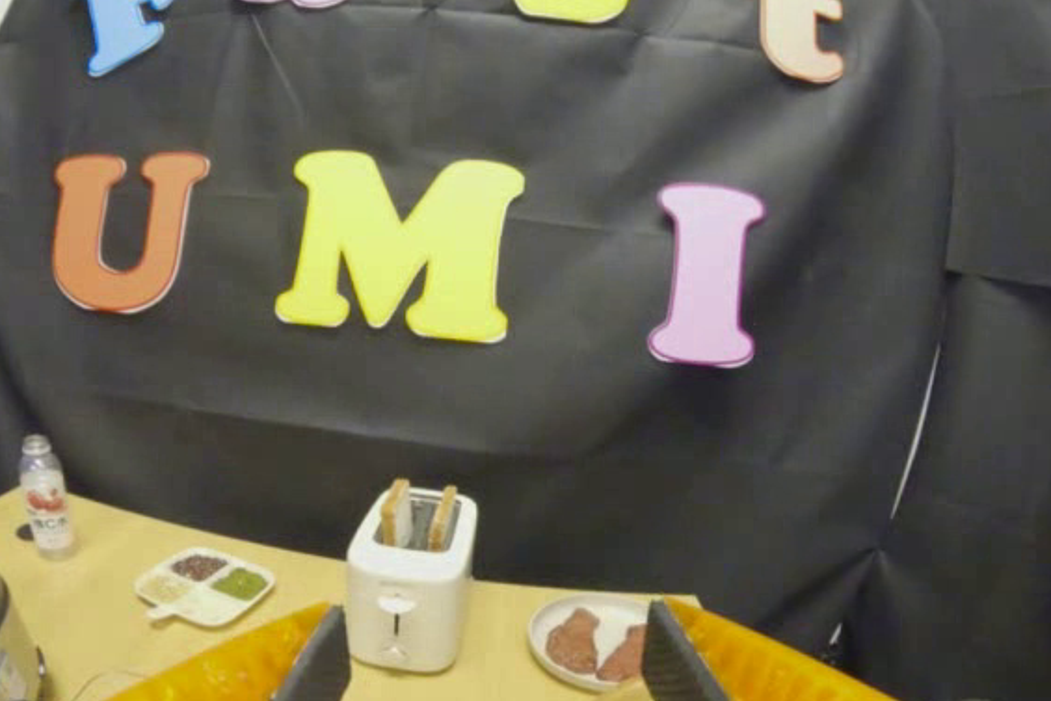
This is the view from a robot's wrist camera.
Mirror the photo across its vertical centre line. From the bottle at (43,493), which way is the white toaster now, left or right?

left

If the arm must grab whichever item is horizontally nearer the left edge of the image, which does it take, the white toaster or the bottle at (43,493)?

the bottle

